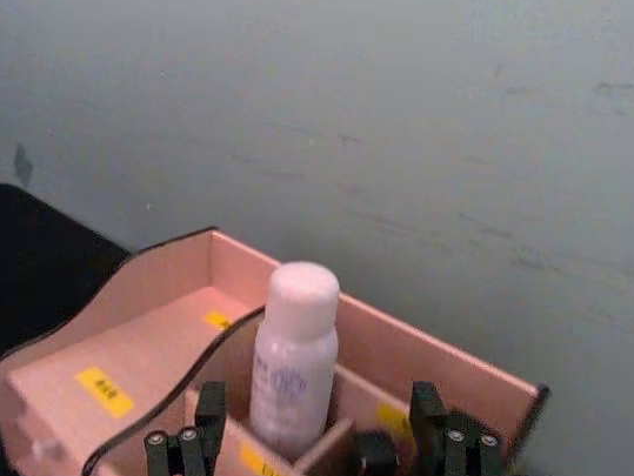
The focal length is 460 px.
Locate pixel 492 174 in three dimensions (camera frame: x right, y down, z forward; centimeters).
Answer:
(12.1, -4.4, 32.6)

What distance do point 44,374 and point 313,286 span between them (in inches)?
7.95

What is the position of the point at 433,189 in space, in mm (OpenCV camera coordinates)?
(88, -36, 354)

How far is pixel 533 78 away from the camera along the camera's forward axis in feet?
0.963

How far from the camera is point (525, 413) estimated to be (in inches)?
10.05

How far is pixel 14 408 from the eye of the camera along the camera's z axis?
11.77 inches

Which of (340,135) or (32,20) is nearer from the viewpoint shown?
(340,135)

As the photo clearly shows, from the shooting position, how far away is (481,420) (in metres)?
0.274

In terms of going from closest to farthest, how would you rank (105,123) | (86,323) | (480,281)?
(86,323) → (480,281) → (105,123)

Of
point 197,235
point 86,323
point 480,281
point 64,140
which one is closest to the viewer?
point 86,323

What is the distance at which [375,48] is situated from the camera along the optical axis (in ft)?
1.138

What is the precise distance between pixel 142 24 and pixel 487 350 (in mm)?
465

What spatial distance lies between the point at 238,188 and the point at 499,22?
27.9 cm

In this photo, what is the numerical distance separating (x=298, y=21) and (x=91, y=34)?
1.024ft

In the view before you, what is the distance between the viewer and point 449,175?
0.343 m

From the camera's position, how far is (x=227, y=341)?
0.280 meters

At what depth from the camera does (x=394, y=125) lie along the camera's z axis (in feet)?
1.168

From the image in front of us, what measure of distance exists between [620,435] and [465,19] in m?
0.303

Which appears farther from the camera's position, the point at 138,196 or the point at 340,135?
the point at 138,196

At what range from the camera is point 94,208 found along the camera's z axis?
2.183 ft

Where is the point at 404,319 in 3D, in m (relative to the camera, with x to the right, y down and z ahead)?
(0.075, 0.071, 0.404)

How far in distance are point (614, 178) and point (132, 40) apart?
1.561ft

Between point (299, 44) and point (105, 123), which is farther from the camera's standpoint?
point (105, 123)
